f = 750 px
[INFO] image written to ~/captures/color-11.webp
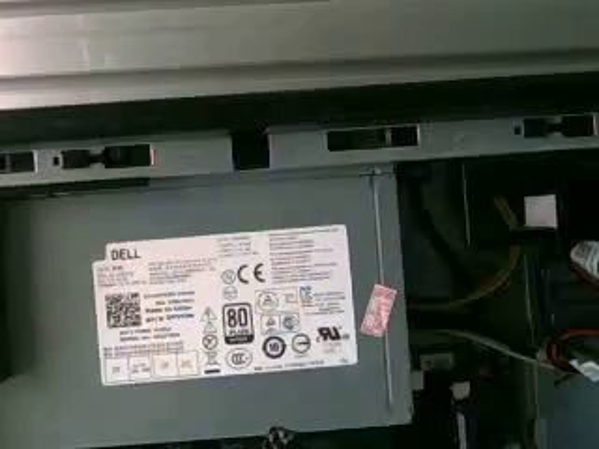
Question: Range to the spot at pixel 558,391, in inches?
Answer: 15.5

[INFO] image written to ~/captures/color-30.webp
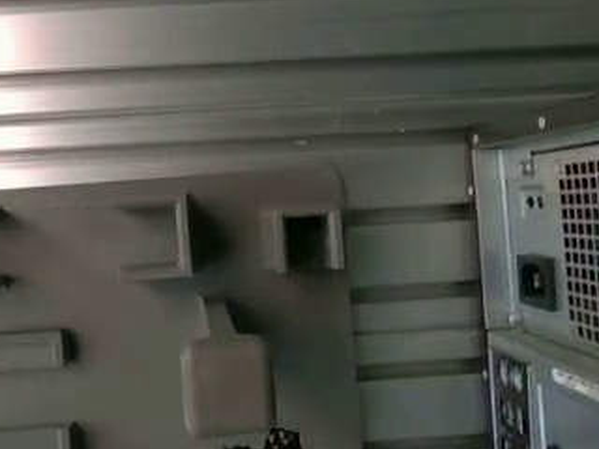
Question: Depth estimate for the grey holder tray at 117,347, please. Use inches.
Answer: 14.3

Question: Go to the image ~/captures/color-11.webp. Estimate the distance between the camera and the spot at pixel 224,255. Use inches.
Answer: 8.8

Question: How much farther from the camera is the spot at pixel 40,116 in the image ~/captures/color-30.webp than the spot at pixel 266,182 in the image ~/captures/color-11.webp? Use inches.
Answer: 5.5

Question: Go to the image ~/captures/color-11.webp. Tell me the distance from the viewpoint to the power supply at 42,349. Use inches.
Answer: 8.5

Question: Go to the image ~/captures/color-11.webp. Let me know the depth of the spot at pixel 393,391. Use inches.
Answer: 9.2

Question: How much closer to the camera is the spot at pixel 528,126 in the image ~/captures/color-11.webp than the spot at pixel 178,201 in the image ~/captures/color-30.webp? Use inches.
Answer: 4.0

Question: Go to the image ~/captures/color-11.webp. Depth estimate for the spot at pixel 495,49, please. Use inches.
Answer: 15.6

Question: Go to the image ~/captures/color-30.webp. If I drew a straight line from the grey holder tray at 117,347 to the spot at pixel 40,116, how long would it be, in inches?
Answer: 4.8

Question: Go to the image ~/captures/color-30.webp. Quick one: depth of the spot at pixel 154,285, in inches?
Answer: 14.4

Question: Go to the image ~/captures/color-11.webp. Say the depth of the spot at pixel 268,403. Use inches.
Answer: 8.9

